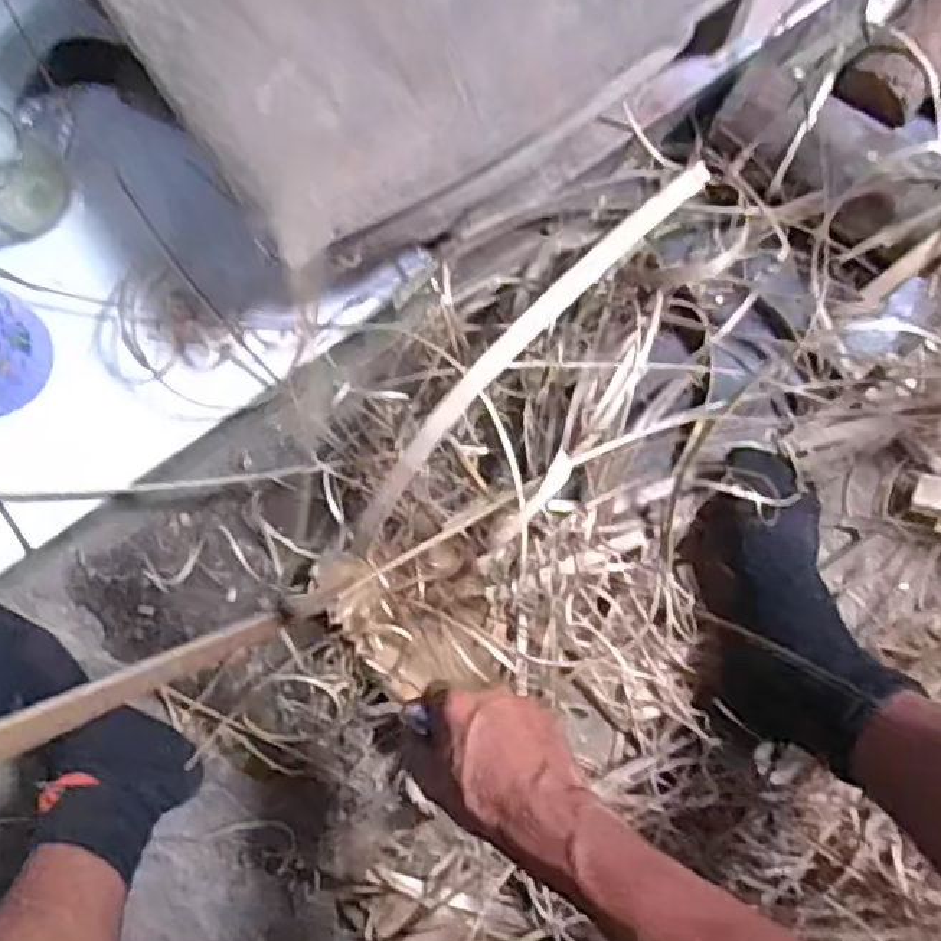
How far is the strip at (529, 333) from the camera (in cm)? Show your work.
Edges: (701, 161), (352, 539)
True size ~ 35.9 cm
Size in pixels = sqrt((701 - 352)**2 + (539 - 161)**2) = 514 px
Focal length ~ 890 px
Depth = focal length * true size / size in pixels = 890 * 35.9 / 514 = 62.2 cm
